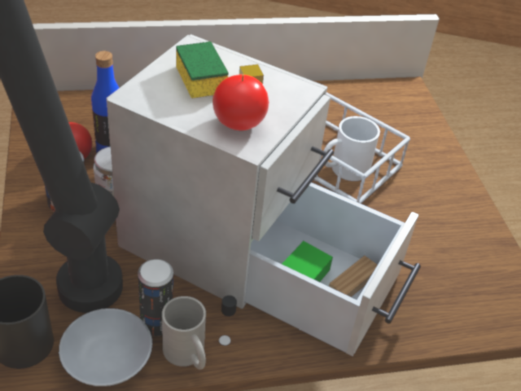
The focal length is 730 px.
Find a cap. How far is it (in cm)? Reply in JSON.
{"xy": [229, 305], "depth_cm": 119.7}
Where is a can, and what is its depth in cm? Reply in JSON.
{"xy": [155, 293], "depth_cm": 109.3}
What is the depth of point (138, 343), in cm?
114.8
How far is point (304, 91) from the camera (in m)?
1.14
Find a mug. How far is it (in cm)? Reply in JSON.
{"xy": [352, 148], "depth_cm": 142.7}
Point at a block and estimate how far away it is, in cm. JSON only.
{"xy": [354, 277], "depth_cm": 125.5}
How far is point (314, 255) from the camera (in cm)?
126.4
